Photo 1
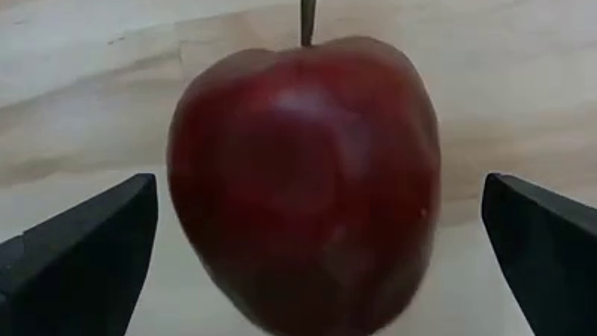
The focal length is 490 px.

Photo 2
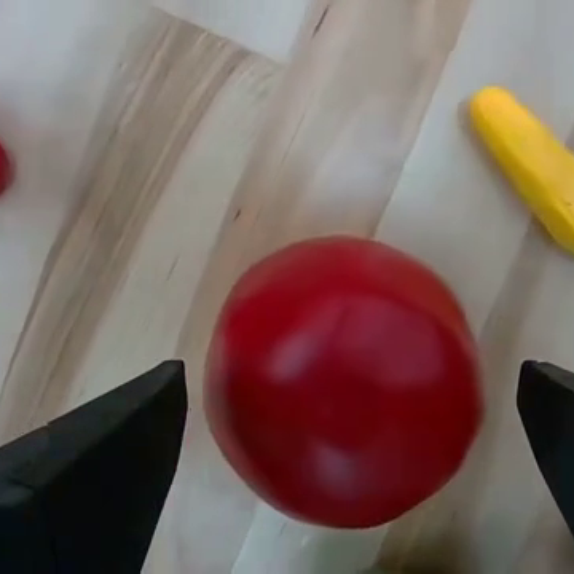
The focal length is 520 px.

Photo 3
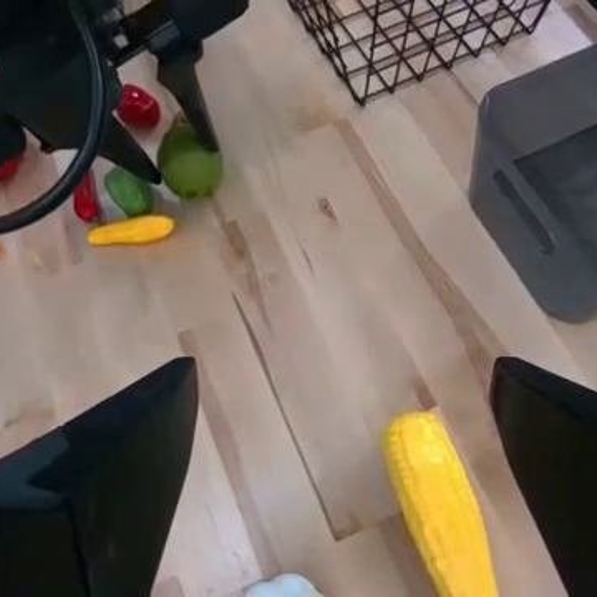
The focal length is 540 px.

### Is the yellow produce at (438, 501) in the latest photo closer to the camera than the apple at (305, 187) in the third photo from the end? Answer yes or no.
no

